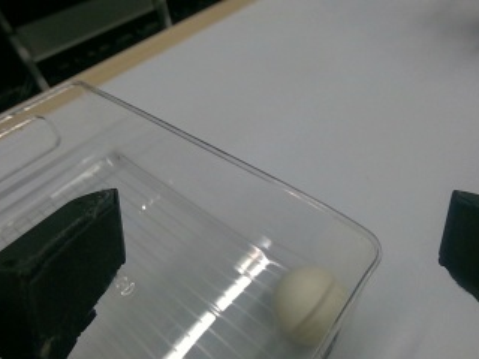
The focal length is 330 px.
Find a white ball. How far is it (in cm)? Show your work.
Pixel: (312, 295)
Opposite edges: (286, 333), (326, 271)
Size in the image = sqrt((326 - 286)**2 + (333 - 271)**2) = 74 px
Real size ~ 3.7 cm
Depth = focal length * real size / size in the image = 330 * 3.7 / 74 = 16.5 cm
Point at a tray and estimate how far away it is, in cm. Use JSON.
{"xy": [223, 228], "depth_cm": 24.8}
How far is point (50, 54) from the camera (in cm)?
152.1
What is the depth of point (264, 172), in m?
0.273
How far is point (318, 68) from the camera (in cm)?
39.3
